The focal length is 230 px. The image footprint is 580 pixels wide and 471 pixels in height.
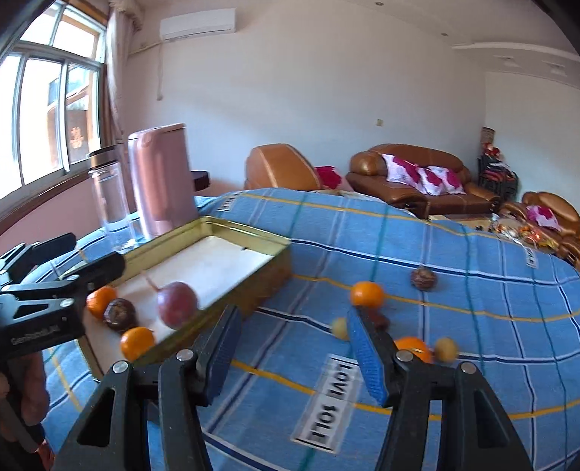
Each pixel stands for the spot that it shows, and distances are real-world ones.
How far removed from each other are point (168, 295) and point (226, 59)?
257.6 centimetres

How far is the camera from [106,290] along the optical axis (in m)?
0.22

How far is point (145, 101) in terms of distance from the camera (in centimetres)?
179.8

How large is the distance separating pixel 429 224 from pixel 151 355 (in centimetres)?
41.2

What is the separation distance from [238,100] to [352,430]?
8.467 ft

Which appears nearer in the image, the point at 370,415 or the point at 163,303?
the point at 370,415

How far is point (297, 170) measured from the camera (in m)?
1.30

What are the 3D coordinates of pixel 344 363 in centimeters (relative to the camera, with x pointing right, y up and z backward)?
(5.2, -12.1, -19.0)

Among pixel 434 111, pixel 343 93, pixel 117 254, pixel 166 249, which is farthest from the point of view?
pixel 434 111

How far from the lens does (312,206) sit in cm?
42.2

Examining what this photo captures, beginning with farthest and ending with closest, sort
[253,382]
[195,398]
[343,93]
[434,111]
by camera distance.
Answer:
1. [434,111]
2. [343,93]
3. [253,382]
4. [195,398]

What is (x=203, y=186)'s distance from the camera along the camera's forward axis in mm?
1934

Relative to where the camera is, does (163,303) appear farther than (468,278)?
No

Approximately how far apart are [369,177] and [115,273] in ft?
8.15

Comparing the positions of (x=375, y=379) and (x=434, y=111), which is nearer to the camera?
(x=375, y=379)

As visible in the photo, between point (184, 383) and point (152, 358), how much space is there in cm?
12.8

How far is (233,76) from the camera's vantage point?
1953 millimetres

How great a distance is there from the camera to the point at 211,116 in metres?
2.09

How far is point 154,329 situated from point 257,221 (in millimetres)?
271

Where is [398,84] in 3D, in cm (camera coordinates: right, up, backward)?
(138.0, 199.1, -229.1)

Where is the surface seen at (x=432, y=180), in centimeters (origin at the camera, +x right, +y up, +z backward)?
(157.3, 64.2, -217.0)

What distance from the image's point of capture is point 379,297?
0.24 meters

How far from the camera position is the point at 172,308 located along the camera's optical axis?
0.20 metres
